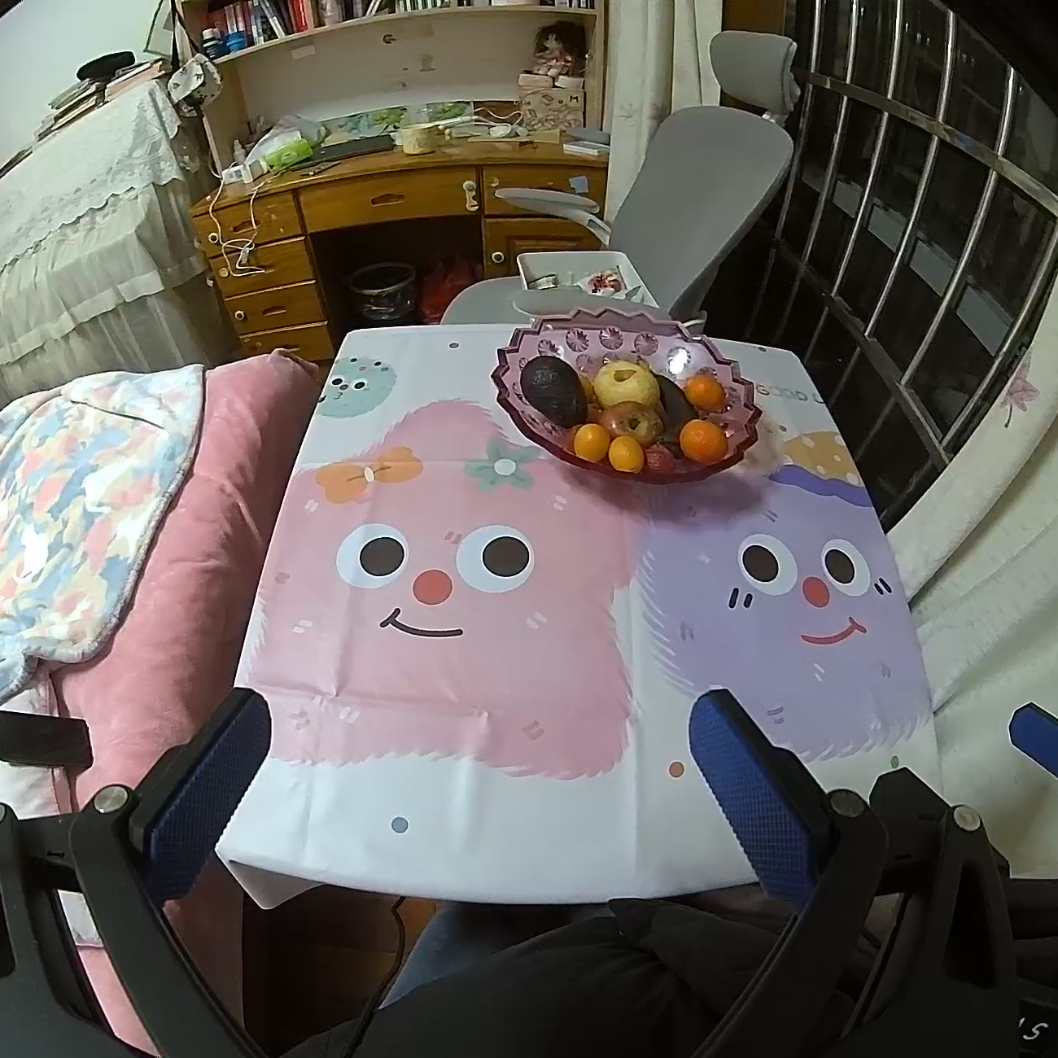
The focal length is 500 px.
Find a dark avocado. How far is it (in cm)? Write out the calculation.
Position in the image: (552, 391)
Edge pixels: (524, 363), (588, 417)
Span in pixels = √((588 − 524)² + (417 − 363)²) = 84 px
True span ≈ 8.1 cm
Distance from the camera = focal length × true span / span in pixels = 500 × 8.1 / 84 = 48.2 cm
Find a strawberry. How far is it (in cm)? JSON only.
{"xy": [657, 461], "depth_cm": 41.3}
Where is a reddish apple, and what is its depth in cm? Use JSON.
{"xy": [631, 424], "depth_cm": 44.3}
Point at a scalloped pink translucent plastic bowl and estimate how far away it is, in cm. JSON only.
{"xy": [736, 446], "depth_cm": 41.2}
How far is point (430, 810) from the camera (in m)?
0.335
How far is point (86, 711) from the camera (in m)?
0.513
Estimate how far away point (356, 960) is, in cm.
77.2
